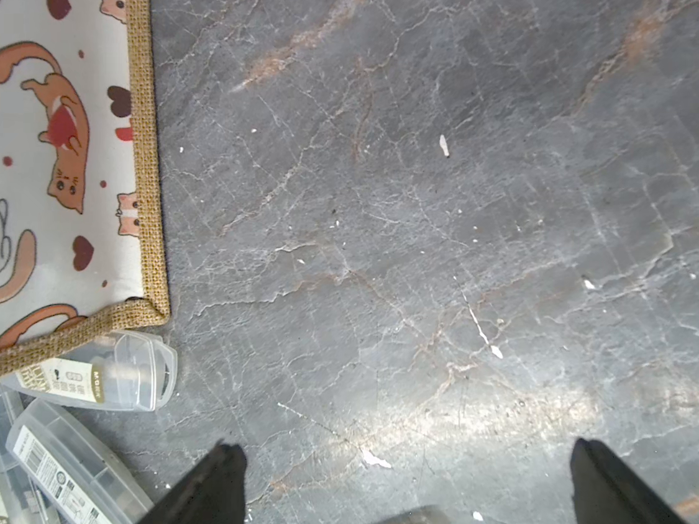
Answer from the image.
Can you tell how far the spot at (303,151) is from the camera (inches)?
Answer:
8.1
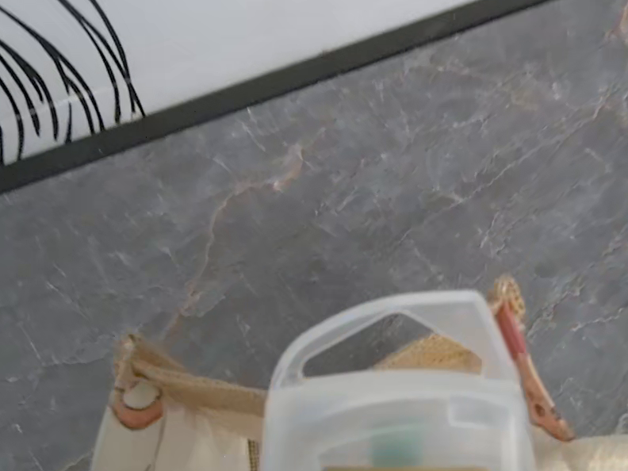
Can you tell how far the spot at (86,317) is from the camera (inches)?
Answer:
13.2
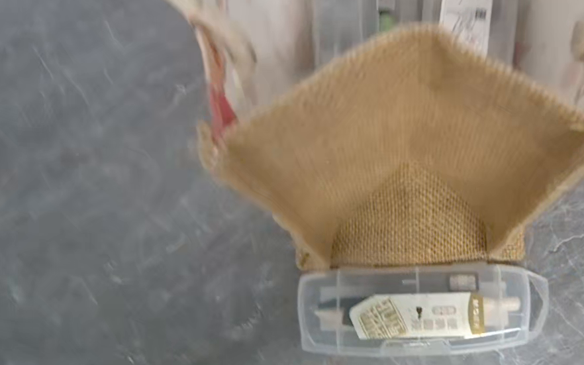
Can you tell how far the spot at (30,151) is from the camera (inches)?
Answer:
13.3
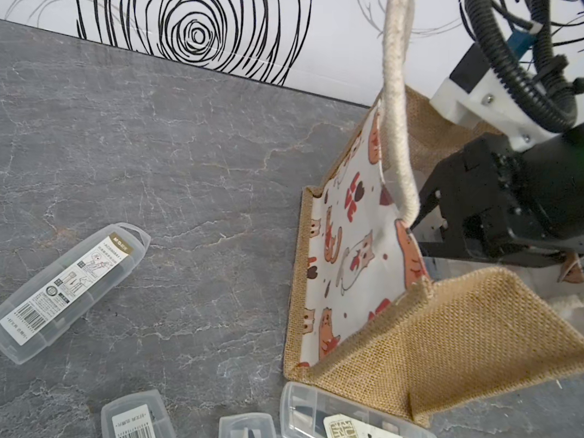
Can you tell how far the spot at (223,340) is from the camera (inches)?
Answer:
11.7
